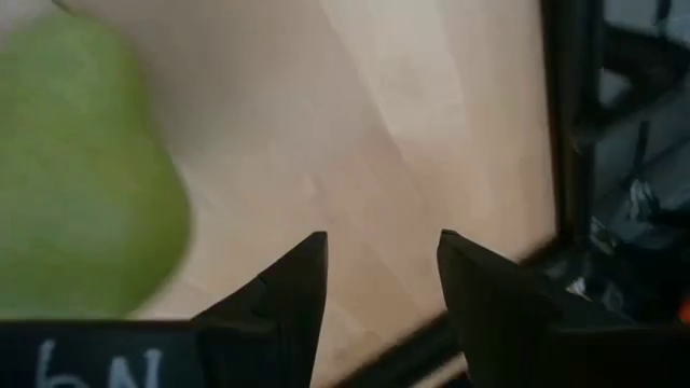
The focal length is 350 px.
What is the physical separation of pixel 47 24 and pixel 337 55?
0.320ft

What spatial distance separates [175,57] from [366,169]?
10.5 cm

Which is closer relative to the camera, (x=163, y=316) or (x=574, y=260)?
(x=163, y=316)

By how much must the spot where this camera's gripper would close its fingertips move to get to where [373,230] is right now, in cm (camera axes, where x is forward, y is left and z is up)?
(11.4, -0.9, -0.5)

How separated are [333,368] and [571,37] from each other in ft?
1.03

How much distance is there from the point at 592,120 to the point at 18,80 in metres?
0.30

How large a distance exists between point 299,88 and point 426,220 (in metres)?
0.14

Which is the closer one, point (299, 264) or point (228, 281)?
point (299, 264)

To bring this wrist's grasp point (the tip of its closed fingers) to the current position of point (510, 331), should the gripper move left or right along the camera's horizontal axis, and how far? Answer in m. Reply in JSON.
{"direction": "right", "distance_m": 0.021}

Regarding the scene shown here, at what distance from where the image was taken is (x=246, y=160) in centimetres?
15.8

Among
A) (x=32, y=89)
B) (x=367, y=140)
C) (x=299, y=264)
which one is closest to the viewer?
(x=299, y=264)

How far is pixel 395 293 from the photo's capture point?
0.28 metres

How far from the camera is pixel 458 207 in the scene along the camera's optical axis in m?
0.24

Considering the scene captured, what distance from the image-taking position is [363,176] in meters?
0.19

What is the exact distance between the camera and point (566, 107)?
221 millimetres

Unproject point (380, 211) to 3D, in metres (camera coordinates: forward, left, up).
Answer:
(0.215, -0.023, -0.011)

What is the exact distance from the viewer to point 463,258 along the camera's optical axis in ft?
0.28

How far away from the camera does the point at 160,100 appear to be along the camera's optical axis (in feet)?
0.43

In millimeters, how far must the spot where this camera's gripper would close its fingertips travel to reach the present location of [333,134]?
77

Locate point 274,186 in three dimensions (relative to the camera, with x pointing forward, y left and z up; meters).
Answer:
(0.173, 0.035, 0.004)

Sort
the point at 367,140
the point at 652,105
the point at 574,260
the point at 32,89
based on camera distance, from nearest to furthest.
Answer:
the point at 32,89 → the point at 367,140 → the point at 652,105 → the point at 574,260

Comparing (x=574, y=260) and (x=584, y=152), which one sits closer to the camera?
(x=584, y=152)

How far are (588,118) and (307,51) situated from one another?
199 mm

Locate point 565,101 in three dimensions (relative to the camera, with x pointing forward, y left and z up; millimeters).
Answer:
(217, -142, 59)

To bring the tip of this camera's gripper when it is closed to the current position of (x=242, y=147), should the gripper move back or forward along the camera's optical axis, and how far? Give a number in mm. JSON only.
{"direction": "forward", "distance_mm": 45}

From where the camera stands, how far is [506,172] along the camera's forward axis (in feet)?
0.79

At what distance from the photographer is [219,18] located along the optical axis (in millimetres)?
121
